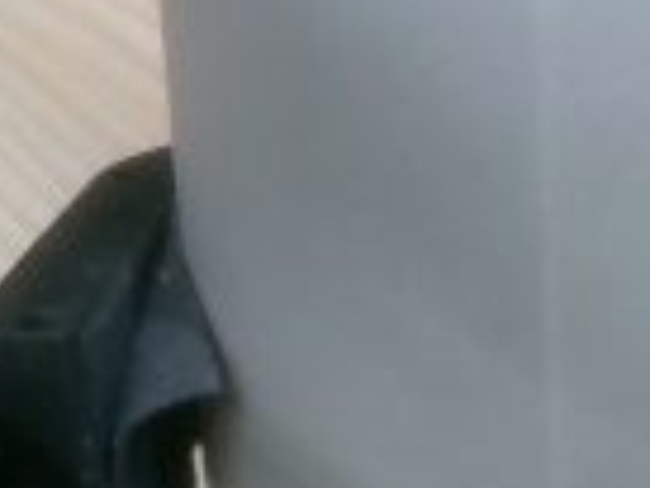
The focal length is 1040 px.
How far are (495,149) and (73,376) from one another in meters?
0.030

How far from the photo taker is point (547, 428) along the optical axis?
6.7 centimetres

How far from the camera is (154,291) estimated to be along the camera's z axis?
8.1cm

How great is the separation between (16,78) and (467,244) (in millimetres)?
225

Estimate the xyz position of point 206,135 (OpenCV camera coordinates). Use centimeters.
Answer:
(-0.8, -0.8, 7.5)

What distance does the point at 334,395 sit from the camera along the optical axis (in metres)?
0.072

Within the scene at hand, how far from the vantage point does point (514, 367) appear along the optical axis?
66 mm

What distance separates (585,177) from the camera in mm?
62

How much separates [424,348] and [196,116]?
24 mm

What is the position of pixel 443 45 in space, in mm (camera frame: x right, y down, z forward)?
(7, -12, 62)

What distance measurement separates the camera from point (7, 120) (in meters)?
0.258

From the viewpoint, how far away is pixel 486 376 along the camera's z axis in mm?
67

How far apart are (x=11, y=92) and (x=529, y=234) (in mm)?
224

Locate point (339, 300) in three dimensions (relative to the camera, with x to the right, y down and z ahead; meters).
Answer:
(0.001, 0.004, 0.070)

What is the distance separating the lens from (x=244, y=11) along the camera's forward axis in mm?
69

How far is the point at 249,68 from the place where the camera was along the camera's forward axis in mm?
70

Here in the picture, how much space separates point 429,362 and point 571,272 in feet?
0.036

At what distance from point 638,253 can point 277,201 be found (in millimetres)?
24
